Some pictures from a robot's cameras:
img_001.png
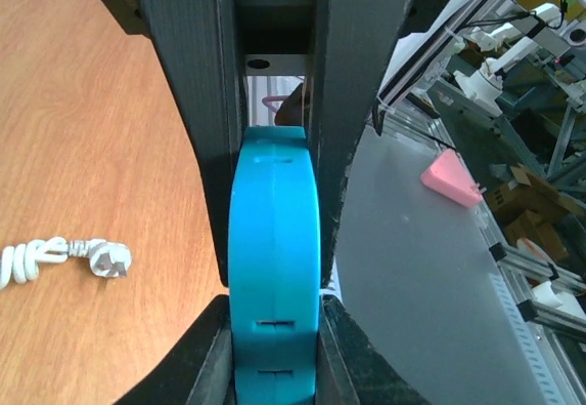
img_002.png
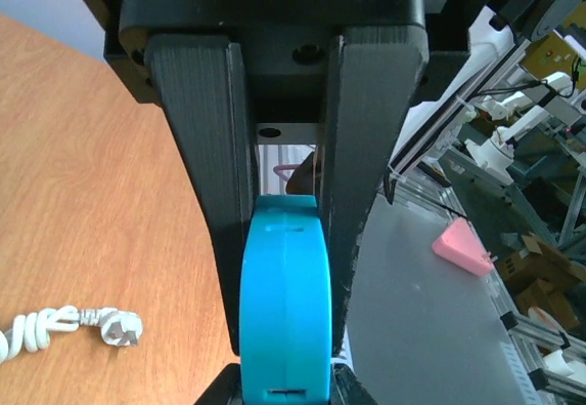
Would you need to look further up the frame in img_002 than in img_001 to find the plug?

no

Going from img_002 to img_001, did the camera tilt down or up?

down

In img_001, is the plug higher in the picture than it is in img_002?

yes

